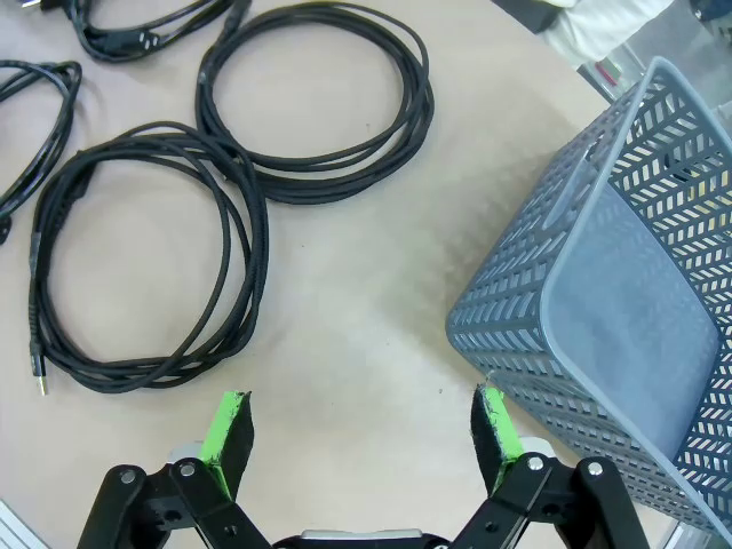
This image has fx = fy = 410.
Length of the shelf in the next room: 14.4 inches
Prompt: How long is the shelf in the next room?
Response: The shelf in the next room is 14.4 inches long.

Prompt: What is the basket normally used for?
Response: Holding and storing items.

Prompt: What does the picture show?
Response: A robot gripper with green-and-black fingertips is over a pale table with coiled black cables and an empty grey-blue plastic basket.

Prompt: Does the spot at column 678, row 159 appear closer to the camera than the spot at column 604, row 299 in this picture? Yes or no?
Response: yes

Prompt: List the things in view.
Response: Black cables, a plastic basket, a gripper, a table.

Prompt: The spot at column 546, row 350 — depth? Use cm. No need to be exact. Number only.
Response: 15

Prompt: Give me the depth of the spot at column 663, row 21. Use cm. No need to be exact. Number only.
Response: 113

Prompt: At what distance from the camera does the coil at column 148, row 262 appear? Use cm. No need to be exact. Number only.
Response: 24

